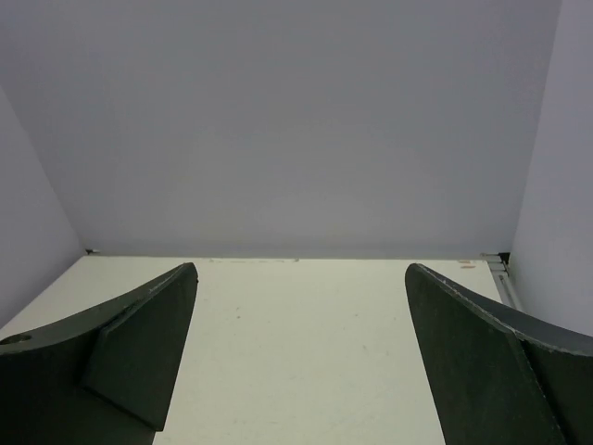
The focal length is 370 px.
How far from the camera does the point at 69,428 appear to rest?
0.072 m

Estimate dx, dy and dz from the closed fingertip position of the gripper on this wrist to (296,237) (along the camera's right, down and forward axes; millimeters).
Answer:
(-19, 6, 787)

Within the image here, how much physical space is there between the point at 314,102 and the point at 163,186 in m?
0.451

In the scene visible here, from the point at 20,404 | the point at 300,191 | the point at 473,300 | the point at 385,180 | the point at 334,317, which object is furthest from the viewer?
the point at 300,191

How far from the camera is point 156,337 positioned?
110 millimetres

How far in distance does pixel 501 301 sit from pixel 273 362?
0.463m

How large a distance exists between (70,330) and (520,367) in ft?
0.311

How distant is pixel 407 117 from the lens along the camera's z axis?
0.730m

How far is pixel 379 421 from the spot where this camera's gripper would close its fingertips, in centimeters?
49.6

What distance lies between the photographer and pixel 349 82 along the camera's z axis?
716 mm

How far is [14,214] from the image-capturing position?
90.1 cm

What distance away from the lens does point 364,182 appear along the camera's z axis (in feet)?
2.698

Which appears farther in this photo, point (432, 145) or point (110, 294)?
point (110, 294)

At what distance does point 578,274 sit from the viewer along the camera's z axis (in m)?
0.548

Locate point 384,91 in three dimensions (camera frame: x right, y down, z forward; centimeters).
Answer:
(15.9, -26.8, 71.2)

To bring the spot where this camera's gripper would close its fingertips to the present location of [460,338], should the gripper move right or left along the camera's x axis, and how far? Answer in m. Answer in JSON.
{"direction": "right", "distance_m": 0.044}

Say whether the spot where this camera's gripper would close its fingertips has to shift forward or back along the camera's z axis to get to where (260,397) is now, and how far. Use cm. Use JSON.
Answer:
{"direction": "forward", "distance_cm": 45.6}

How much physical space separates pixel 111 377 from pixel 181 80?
0.804 meters

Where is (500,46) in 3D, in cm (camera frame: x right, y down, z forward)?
(34.8, -32.1, 63.7)

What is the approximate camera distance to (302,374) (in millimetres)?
633

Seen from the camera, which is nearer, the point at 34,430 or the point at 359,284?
the point at 34,430

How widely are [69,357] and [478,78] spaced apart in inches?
30.24

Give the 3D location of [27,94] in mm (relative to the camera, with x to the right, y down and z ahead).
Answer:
(-663, -321, 862)

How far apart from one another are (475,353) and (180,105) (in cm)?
84.0

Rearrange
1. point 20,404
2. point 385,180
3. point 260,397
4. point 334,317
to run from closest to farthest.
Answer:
1. point 20,404
2. point 260,397
3. point 334,317
4. point 385,180

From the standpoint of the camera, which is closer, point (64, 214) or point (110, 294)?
point (110, 294)

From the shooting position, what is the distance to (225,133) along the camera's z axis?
0.821 metres
